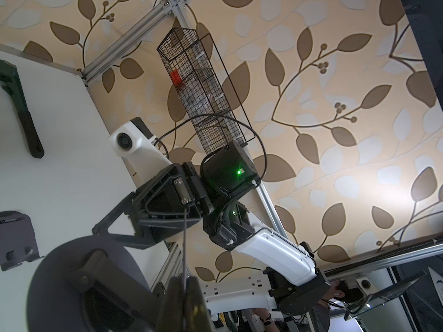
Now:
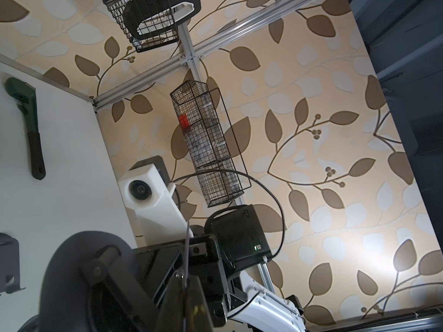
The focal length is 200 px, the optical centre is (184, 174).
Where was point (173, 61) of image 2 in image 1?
[157, 12]
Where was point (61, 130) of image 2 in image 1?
[53, 108]
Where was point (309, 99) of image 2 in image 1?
[312, 28]
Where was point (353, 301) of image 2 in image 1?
[368, 236]
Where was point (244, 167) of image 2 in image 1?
[246, 118]
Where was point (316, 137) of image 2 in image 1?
[323, 71]
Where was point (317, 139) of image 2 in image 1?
[324, 73]
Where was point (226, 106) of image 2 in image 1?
[221, 53]
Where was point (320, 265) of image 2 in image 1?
[332, 207]
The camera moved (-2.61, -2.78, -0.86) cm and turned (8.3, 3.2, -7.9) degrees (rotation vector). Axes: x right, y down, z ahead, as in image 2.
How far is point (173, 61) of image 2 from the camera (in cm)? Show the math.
In image 1: (157, 12)
Lens distortion: small, but non-square pixels can throw off triangulation
Depth ≈ 74.5 cm
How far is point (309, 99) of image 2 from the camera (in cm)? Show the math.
In image 1: (312, 28)
Lens distortion: small, but non-square pixels can throw off triangulation
Depth ≈ 68.3 cm
